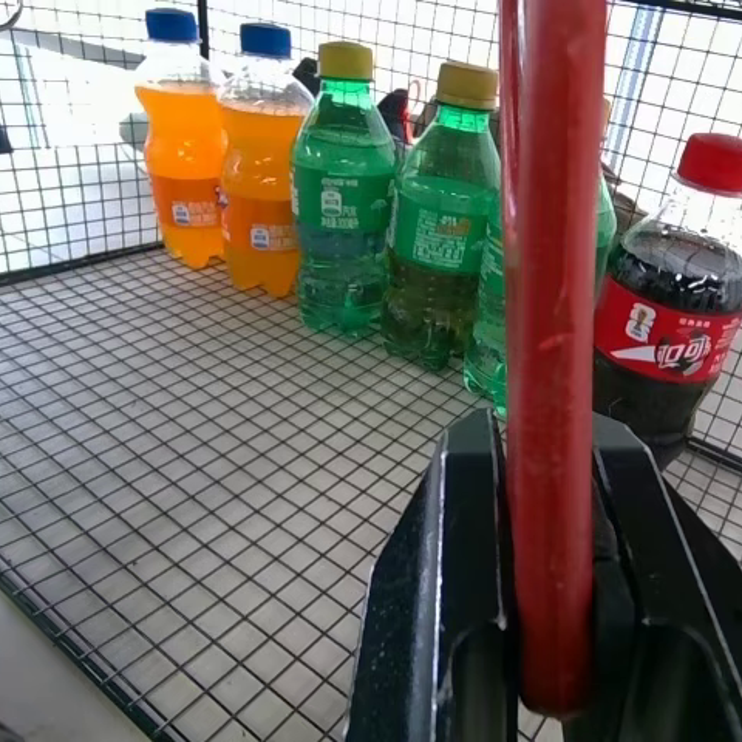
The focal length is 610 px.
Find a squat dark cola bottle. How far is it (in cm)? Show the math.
Location: (676, 294)
Edges: (608, 263), (741, 321)
Size in the image = sqrt((741 - 608)^2 + (321 - 263)^2) = 145 px
True size: about 5.9 cm
Depth = focal length * true size / size in the image = 610 * 5.9 / 145 = 24.8 cm
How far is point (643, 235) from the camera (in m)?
0.251
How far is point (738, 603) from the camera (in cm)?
6.0
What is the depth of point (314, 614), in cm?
21.6
